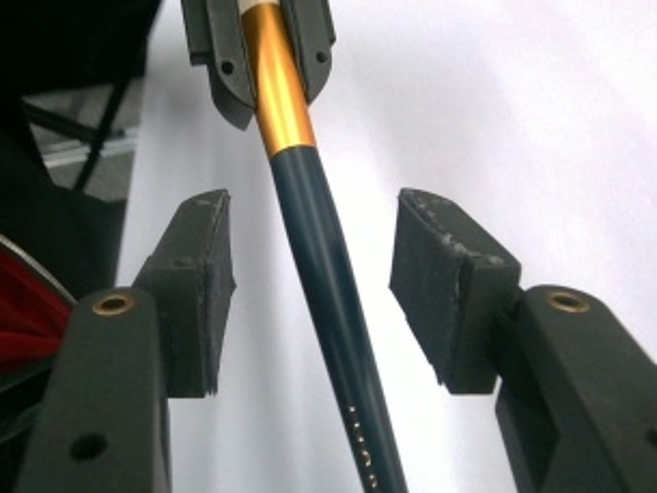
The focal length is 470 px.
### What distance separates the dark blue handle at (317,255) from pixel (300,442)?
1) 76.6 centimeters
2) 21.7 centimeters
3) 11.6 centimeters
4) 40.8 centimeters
3

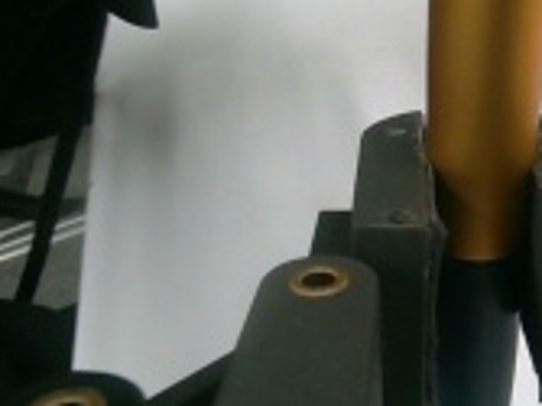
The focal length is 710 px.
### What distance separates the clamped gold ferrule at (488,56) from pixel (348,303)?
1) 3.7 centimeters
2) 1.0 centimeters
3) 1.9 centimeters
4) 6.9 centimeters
1

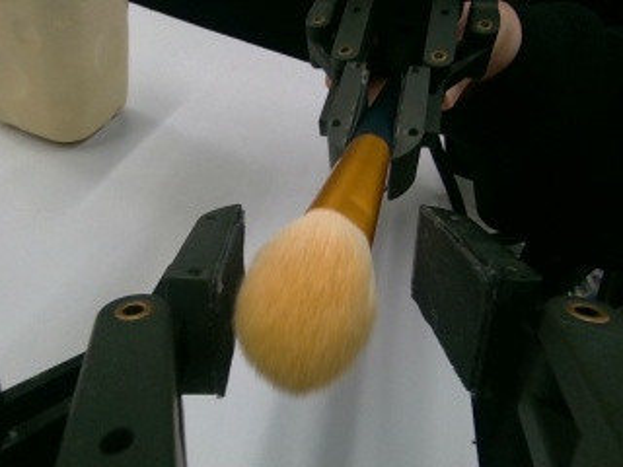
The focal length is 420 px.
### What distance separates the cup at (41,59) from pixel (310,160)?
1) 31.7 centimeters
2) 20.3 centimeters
2

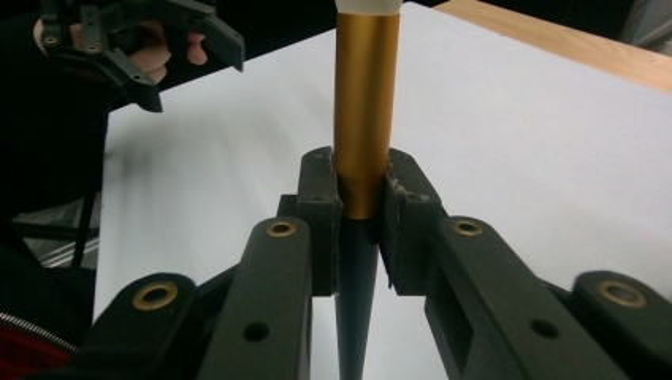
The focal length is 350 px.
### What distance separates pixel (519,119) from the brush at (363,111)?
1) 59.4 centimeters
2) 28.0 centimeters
2

